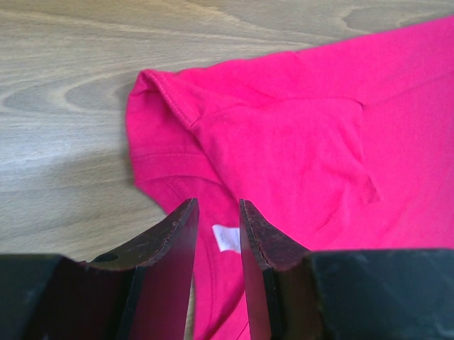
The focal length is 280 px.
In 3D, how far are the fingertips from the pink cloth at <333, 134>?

The gap is 20.1 cm.

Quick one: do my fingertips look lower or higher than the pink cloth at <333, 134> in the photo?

The fingertips are lower in the photo.

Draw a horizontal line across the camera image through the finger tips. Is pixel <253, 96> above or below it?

In the camera image, pixel <253, 96> is above the finger tips.

